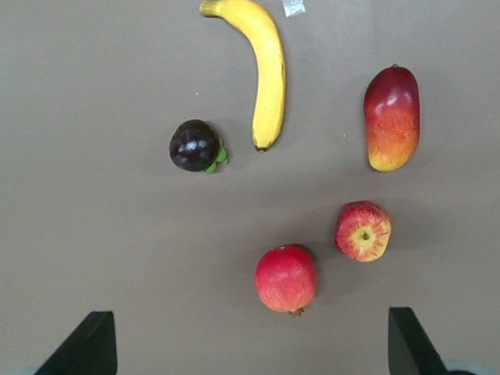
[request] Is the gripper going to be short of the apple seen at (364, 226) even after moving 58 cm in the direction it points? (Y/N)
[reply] N.
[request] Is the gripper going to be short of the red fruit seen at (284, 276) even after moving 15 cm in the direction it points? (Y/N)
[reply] Y.
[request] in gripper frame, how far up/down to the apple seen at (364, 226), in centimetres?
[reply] The gripper's vertical error to the apple seen at (364, 226), expressed in its own frame, is 6.3 cm down.
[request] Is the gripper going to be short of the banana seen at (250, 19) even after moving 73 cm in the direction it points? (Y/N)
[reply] N.
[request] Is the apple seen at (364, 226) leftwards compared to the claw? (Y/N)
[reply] N.
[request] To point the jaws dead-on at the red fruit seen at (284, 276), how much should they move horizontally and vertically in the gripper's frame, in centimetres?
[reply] Go 1.0 cm right and 12.6 cm down.
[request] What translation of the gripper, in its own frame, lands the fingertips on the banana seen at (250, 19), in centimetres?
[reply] Move 3.0 cm left, 17.3 cm up and 38.5 cm forward.
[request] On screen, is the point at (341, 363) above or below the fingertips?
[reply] In the image, the point at (341, 363) is below the fingertips.
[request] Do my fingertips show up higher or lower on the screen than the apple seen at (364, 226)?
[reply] In the photo, the fingertips appear lower than the apple seen at (364, 226).
